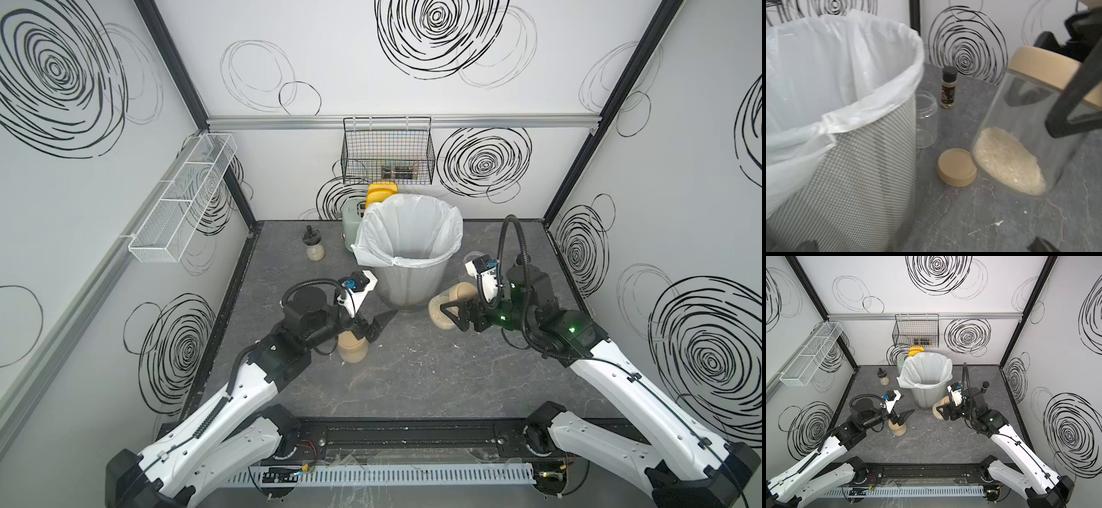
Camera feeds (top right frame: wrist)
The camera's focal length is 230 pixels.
**Question:** how far till the fingertips are even with the loose lid at column 956, row 167
Answer in inches. Number only.
**Answer:** 12.4

**Question:** How far to the left or right of where the gripper is pointing is the loose lid at column 956, row 167? Answer in inches. Number only. Use signs: + is right.
**Answer:** 2.7

